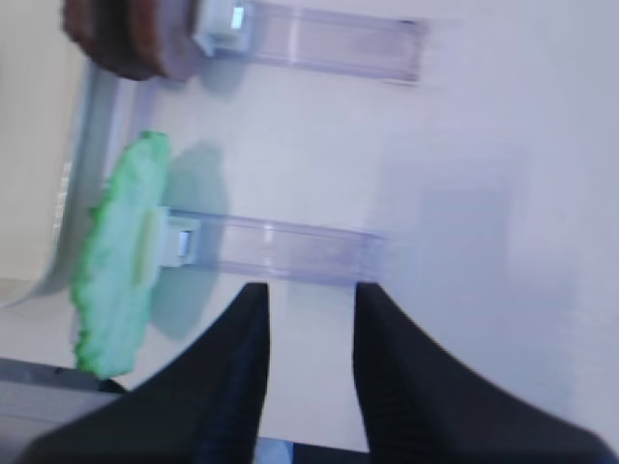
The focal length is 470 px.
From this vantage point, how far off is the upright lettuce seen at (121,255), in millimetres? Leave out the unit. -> 211
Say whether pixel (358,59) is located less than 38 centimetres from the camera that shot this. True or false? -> true
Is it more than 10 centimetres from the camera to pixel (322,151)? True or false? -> true
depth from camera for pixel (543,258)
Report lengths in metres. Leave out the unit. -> 0.282
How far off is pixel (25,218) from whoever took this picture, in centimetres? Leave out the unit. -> 28.6
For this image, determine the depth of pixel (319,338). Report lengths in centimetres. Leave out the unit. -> 28.6
